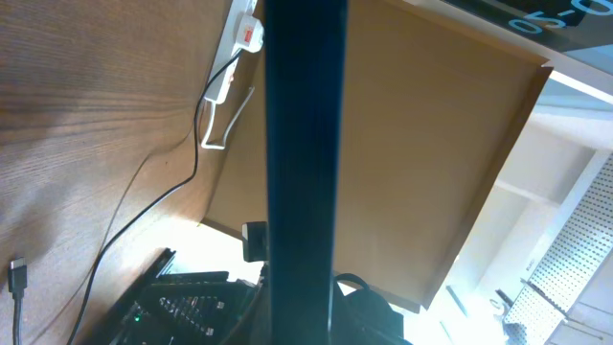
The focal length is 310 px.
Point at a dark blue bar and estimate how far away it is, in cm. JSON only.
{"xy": [305, 23], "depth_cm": 5.0}
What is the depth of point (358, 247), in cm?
98.3
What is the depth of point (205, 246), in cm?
101.3
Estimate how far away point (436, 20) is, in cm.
86.5
